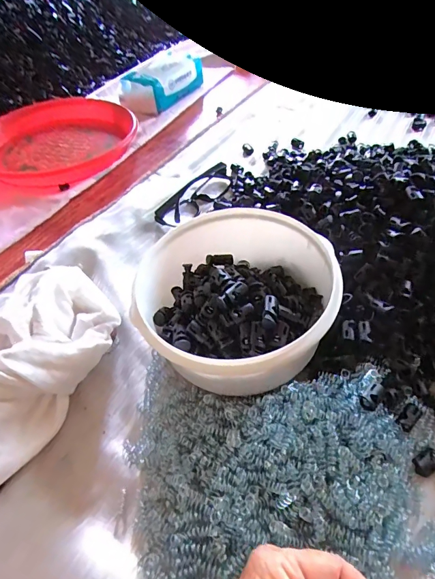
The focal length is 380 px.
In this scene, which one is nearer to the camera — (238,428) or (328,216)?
(238,428)

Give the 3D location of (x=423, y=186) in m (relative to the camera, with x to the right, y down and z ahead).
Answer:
(0.189, -0.094, 0.349)

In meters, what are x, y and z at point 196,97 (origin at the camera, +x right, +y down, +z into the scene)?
(-0.043, -0.383, 0.762)

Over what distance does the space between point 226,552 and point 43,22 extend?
3.295ft

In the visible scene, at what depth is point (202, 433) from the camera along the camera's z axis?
0.291 m

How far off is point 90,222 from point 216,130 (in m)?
0.287

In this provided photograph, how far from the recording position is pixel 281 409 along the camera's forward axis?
29.0cm

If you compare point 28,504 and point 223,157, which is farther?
point 223,157

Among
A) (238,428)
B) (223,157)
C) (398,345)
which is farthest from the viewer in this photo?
(223,157)

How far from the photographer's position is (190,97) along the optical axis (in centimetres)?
75.1

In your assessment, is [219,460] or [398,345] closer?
[219,460]

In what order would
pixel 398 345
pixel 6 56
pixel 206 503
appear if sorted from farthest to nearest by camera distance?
pixel 6 56, pixel 398 345, pixel 206 503

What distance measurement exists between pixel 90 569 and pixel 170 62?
0.767 meters

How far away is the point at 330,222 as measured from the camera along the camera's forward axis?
372mm

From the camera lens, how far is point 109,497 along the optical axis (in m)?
0.280

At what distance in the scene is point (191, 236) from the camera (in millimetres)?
361

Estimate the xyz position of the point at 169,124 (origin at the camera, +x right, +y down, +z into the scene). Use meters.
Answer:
(-0.087, -0.299, 0.693)

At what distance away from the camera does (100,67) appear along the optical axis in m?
0.841

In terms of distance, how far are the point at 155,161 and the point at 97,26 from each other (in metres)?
0.526

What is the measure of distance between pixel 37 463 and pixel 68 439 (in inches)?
1.05

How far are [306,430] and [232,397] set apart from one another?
2.62 inches

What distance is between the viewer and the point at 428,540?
0.815 ft

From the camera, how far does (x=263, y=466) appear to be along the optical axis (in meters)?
0.265
